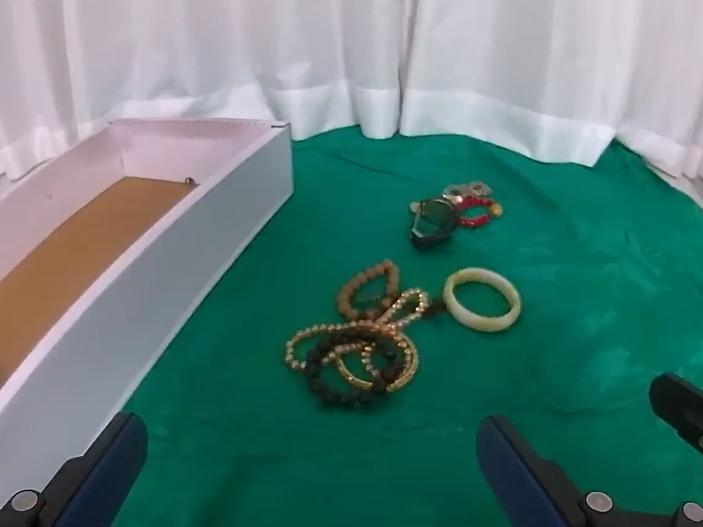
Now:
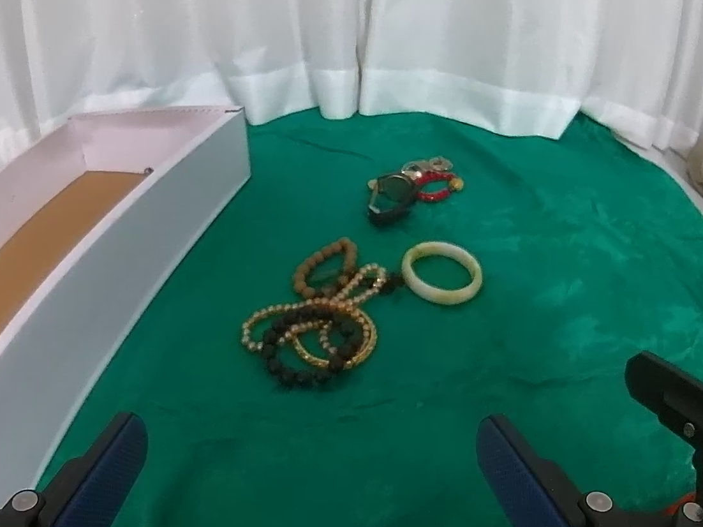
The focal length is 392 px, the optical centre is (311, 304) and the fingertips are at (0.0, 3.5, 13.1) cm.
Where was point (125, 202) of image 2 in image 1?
[172, 213]
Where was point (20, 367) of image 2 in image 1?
[60, 374]
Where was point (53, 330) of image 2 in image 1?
[96, 339]
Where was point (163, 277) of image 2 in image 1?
[205, 290]
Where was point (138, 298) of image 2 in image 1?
[179, 310]
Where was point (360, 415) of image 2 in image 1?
[401, 438]
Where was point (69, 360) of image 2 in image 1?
[109, 369]
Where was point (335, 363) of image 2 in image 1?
[378, 385]
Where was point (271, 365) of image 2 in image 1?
[314, 384]
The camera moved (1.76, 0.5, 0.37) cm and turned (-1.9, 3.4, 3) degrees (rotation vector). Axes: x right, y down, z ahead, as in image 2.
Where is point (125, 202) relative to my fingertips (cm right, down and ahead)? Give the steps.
Match in image 1: (172, 213)
Lens distortion: too large to triangulate
Depth ≈ 28.0 cm
Right of the camera ≈ -14.9 cm
Down from the camera ≈ -8.1 cm
Offset = (right, down, depth) − fingertips = (-14.9, -8.1, 28.0) − (0.0, 3.5, 13.1) = (-14.9, -11.6, 14.9) cm
Between the fingers? no
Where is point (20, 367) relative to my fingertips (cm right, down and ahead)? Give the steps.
Match in image 1: (60, 374)
Lens distortion: too large to triangulate
Depth ≈ 20.0 cm
Right of the camera ≈ -18.9 cm
Down from the camera ≈ 4.1 cm
Offset = (right, down, depth) − fingertips = (-18.9, 4.1, 20.0) − (0.0, 3.5, 13.1) = (-18.9, 0.6, 6.9) cm
Between the fingers? no
